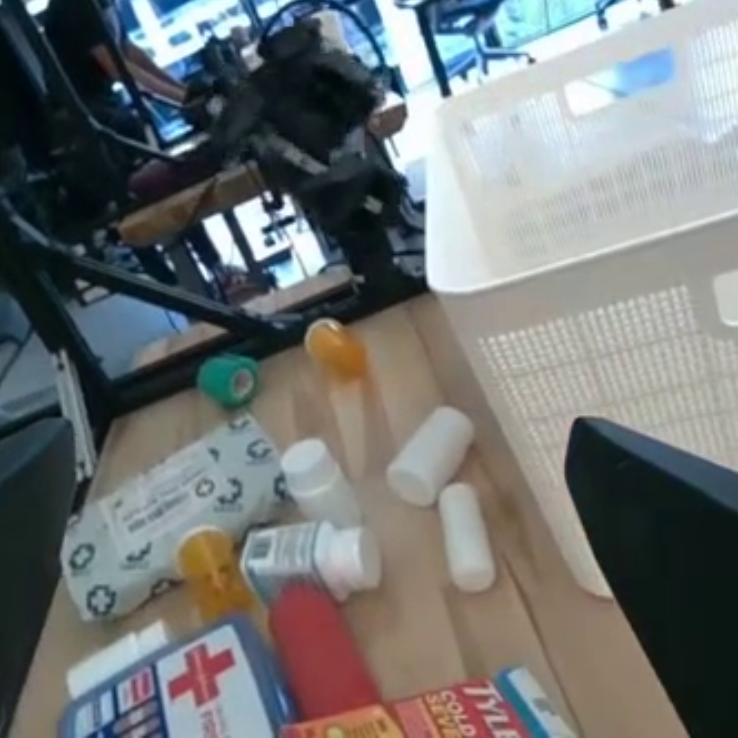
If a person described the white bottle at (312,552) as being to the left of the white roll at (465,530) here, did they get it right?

Yes

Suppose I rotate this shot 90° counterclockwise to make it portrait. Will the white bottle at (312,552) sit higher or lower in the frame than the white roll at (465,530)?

Lower

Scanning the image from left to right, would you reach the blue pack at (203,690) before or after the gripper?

Before

